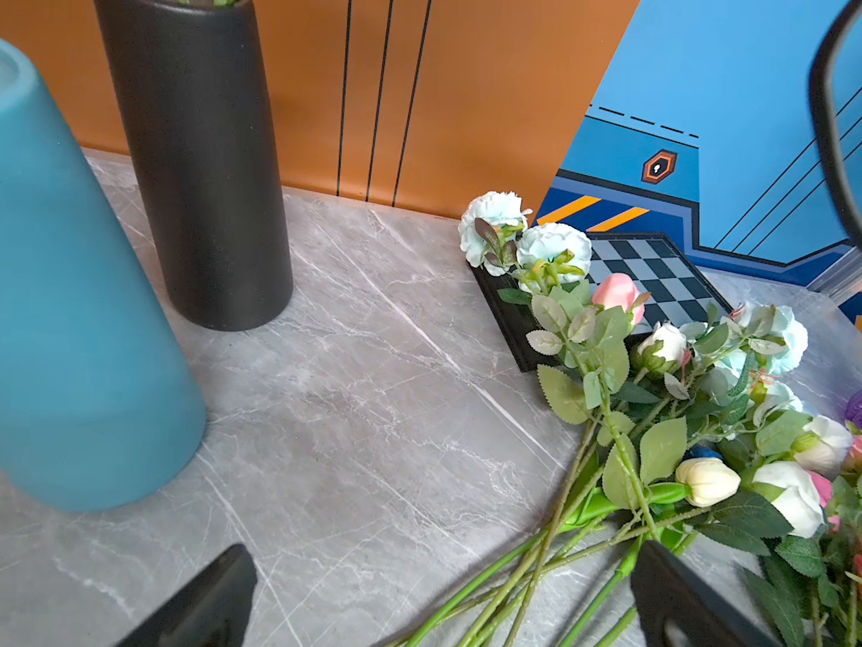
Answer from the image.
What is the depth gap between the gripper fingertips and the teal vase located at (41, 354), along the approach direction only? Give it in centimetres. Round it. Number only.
7
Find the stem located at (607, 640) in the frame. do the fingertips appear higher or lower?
Higher
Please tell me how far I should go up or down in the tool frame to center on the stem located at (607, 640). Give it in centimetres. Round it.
20 down
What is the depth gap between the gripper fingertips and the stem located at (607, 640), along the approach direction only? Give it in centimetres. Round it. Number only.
9
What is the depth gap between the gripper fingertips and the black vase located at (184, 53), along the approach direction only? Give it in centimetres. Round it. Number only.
17
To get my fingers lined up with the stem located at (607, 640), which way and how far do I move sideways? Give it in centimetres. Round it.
11 right
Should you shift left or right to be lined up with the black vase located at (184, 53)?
left
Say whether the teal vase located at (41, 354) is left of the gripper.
Yes
